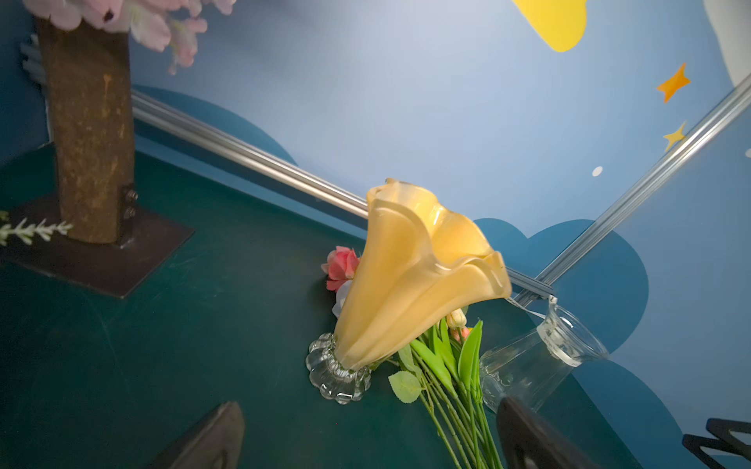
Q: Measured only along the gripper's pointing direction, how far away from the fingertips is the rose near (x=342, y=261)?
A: 11.3 in.
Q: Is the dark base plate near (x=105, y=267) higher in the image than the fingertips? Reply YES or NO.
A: YES.
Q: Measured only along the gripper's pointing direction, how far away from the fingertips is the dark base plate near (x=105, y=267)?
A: 6.6 in.
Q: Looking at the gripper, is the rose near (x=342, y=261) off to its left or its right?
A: Left.
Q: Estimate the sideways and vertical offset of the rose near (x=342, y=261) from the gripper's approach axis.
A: Left 1.7 in, down 4.3 in.
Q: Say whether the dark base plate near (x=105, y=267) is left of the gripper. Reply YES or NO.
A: YES.
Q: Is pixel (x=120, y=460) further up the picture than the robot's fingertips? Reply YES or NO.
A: NO.
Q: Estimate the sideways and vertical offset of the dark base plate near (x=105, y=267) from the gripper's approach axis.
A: Left 10.6 in, down 1.9 in.
